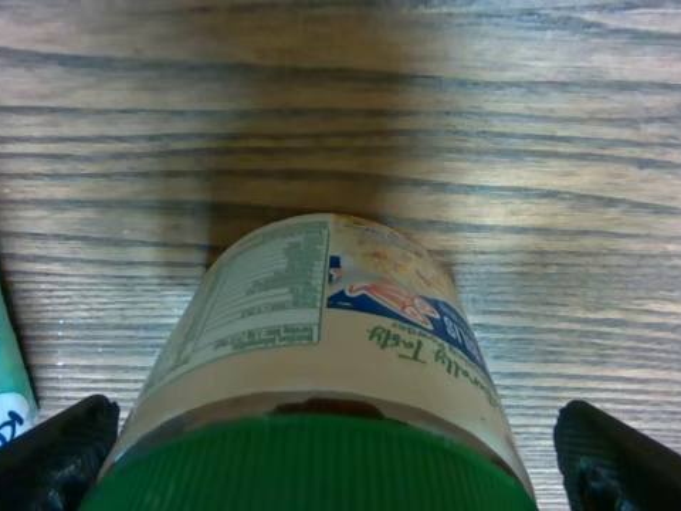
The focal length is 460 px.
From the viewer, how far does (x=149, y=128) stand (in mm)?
99

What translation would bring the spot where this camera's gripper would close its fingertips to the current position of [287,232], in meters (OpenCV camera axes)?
(-0.013, -0.039, 0.004)

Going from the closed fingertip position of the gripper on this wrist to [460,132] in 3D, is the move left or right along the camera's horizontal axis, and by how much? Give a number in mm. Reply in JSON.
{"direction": "right", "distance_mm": 24}

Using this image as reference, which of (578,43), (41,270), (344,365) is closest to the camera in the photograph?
(344,365)

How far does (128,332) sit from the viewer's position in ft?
0.407

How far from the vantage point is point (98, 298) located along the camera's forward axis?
11.9cm

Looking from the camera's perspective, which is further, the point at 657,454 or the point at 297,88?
the point at 297,88

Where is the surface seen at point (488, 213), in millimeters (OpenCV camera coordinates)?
(35, -10, 107)

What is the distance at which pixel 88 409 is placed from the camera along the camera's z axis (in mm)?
85

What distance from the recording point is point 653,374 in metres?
0.129

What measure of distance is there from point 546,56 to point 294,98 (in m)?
0.052

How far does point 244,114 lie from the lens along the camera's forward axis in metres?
0.097

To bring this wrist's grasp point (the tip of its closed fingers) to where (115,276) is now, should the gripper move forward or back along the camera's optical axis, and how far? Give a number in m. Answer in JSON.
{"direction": "forward", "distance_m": 0.021}

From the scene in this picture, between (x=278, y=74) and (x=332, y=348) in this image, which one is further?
(x=278, y=74)

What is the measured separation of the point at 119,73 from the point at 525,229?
0.096 metres

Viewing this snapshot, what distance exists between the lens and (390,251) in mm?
93

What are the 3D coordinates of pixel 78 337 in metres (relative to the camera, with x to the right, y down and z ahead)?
(-0.071, 0.022, 0.125)

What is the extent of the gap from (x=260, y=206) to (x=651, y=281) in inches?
3.95

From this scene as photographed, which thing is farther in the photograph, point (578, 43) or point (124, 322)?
point (124, 322)

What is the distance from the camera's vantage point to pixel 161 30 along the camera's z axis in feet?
0.295

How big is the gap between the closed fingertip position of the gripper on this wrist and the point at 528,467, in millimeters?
87

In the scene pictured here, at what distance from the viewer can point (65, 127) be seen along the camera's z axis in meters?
0.099

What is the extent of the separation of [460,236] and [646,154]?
44 mm

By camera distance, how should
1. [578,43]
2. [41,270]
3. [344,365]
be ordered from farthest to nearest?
[41,270]
[578,43]
[344,365]

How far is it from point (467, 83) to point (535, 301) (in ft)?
0.193

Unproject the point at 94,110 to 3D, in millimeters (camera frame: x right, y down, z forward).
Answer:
(-52, -31, 97)

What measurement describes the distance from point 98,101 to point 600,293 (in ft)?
0.416
